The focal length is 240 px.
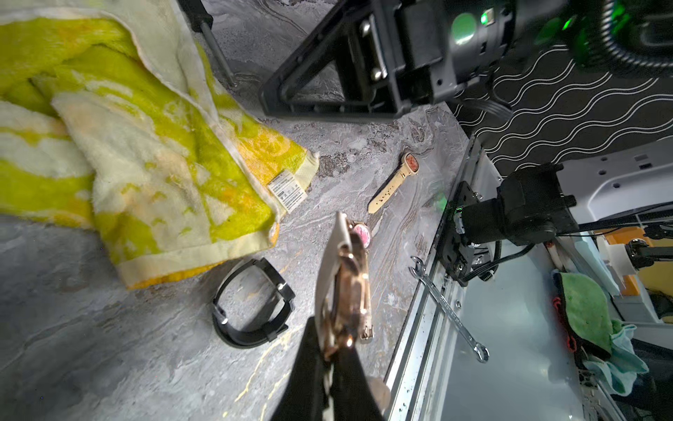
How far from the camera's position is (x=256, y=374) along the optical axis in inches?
7.18

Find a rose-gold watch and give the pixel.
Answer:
(346, 284)

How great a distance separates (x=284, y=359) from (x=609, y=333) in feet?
2.587

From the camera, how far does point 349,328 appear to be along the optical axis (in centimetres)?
6.6

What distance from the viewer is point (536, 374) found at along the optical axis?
0.428m

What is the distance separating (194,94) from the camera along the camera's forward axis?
199 millimetres

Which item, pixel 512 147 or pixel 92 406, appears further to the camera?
pixel 512 147

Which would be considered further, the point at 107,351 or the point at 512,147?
the point at 512,147

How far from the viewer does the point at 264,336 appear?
17.4 cm

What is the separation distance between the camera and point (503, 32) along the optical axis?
14.4 centimetres

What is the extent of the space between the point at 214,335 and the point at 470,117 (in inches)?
26.78

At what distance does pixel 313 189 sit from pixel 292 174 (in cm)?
3.2

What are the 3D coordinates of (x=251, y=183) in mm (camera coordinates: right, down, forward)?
(-66, -12, 194)

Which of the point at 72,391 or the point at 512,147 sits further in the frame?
the point at 512,147

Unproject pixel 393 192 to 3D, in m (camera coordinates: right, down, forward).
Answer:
(0.088, -0.009, 0.335)

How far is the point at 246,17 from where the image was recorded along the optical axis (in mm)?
287

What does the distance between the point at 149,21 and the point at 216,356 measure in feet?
0.904

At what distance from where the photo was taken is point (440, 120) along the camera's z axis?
0.521 m

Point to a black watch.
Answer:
(255, 302)
